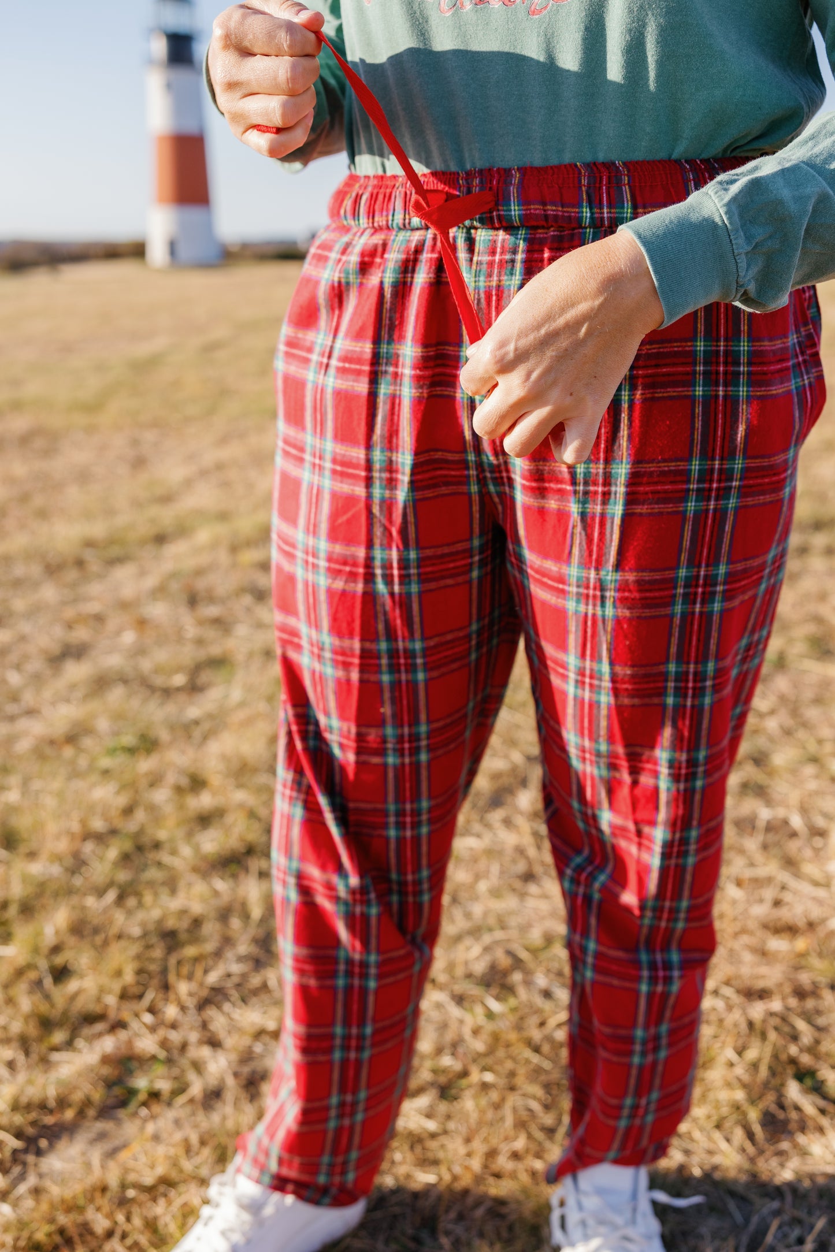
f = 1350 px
Determine whether the pant leg at (370, 690) is wider than 0.1 m. Yes or no?
=> Yes
Determine whether the ribbed cuff at (687, 254) is wider than 0.2 m. Yes or no?
=> No
What is the distance between the pant leg at (370, 690) and the ribbed cuff at (687, 254), measured point to point? Round it.
=> 0.48 m
How long is the elastic waistband at (536, 192), as best you can tell? Round it.
=> 0.33 m
What's the biggest dimension of the pant leg at (370, 690)? Round it.
=> 0.89 m
Could you figure out which of the ribbed cuff at (687, 254) and the pant leg at (370, 690) is farther away?
=> The pant leg
